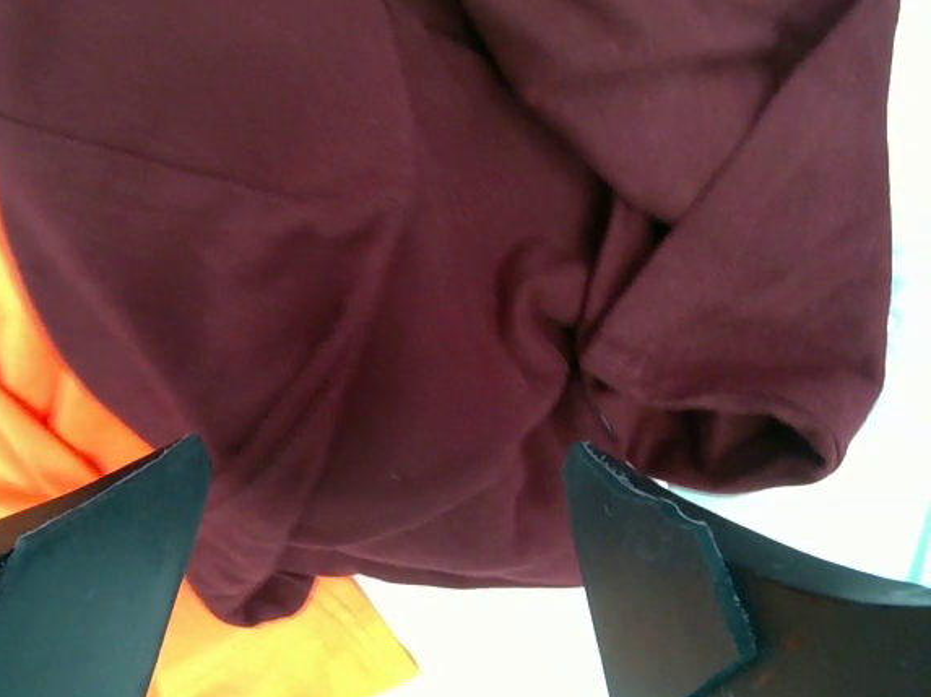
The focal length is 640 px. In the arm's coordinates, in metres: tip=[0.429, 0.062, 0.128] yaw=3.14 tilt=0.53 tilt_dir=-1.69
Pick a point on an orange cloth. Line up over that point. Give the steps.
Orange cloth: at (0, 432)
Spot straight below the gripper: (380, 386)
Gap right in the image ≈ -0.150 m
Gap up in the image ≈ -0.038 m
Image right, in the arm's axes = (cos(yaw), sin(yaw)) = (cos(3.14), sin(3.14)) = (-1.000, 0.002)
Image up, in the arm's axes = (-sin(yaw), cos(yaw)) = (-0.002, -1.000)
Move = gap right × image right + gap up × image up = -0.150 × (-1.000, 0.002) + (-0.038) × (-0.002, -1.000) = (0.150, 0.038) m
New position = tip + move = (0.429, 0.062) + (0.150, 0.038) = (0.579, 0.100) m
Distance to move = √(0.150² + 0.038²) = 0.155 m
Lined up to begin with (within 0.02 m)? 0.155 ≥ 0.02, so no
